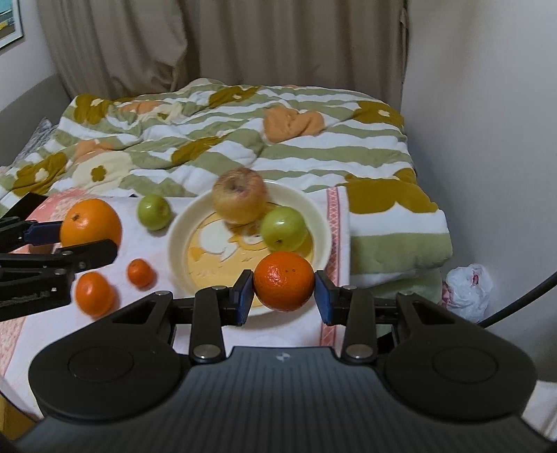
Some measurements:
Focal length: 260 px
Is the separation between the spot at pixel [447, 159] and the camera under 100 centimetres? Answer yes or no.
yes
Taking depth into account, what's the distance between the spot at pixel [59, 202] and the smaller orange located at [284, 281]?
Straight line: 57.8 centimetres.
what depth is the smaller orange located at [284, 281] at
It's roughly 12.9 centimetres from the lens.
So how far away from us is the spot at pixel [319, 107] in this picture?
It's 93.1 centimetres away.
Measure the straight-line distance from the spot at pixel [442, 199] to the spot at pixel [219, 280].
Roughly 82.0 centimetres in a straight line.
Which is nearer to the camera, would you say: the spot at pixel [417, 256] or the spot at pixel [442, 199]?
The spot at pixel [417, 256] is in front.
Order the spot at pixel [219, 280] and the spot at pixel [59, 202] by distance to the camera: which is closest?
The spot at pixel [219, 280] sits closer.
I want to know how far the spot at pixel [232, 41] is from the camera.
The depth is 114.7 centimetres.
